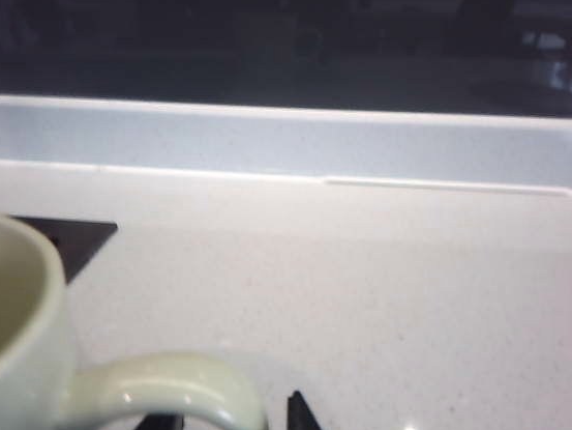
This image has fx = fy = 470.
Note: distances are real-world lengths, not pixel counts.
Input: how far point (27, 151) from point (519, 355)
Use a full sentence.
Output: Measured point to point, point (27, 151) and point (519, 355) are 40.0 cm apart.
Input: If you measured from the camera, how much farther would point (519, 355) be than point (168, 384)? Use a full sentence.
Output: The depth of point (519, 355) minus the depth of point (168, 384) comes out to 12.8 cm.
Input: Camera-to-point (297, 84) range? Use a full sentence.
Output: From the lens, point (297, 84) is about 38.9 cm away.
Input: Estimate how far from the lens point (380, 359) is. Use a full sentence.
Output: From where the picture was taken, point (380, 359) is about 20.3 cm away.
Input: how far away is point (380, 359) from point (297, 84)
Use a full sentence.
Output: distance from point (297, 84) to point (380, 359) is roughly 25.3 cm
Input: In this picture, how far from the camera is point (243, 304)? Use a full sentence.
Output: Along the camera's viewing axis, point (243, 304) is 23.6 cm out.
